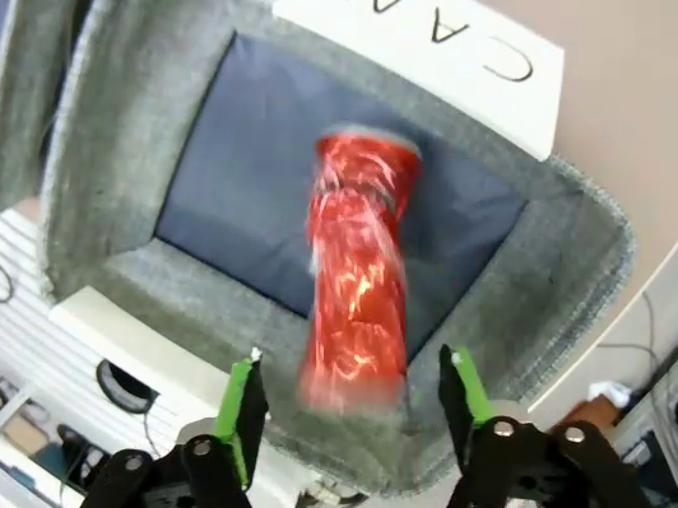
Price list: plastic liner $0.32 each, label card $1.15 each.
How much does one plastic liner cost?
$0.32
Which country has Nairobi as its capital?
Nairobi is the capital of Kenya.
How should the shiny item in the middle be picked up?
Grip it gently around its sides.
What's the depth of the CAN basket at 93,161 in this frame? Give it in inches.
10.2 in.
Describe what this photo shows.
A shiny red object, blurred by motion, is seen over a grey fabric basket with a dark lining. A white card with handwritten letters is at the basket's edge, and black gripper fingers with green parts reach in from the bottom. Part of another grey basket and some clutter are visible around the sides.
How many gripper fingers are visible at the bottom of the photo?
There are two gripper fingers.
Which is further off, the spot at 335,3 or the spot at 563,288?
The spot at 563,288.
